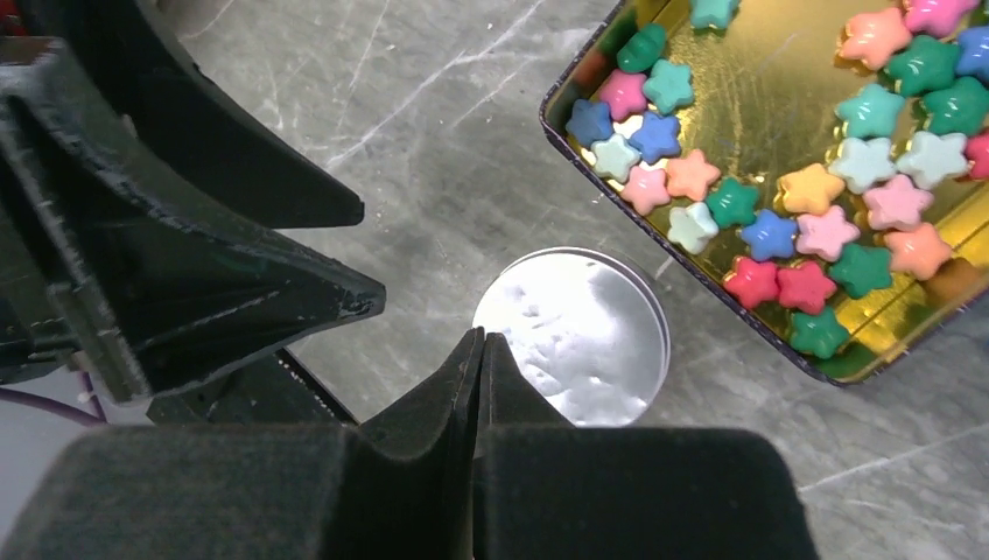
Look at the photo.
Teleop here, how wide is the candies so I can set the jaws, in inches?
0.9 inches.
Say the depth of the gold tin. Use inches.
9.1 inches.
